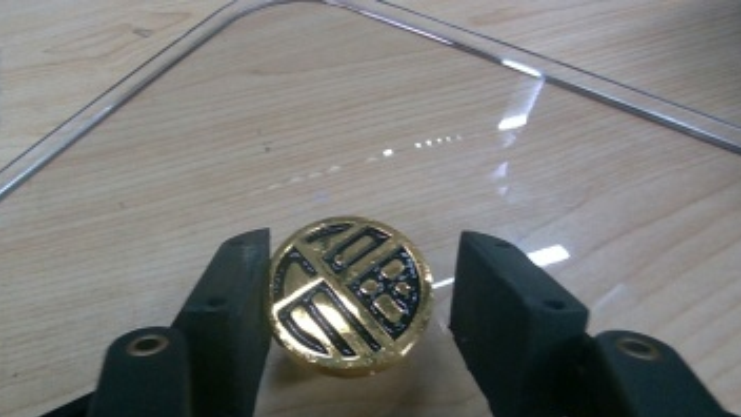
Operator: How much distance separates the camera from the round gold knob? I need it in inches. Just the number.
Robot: 3.4
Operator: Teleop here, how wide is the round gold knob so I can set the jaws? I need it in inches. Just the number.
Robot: 1.1
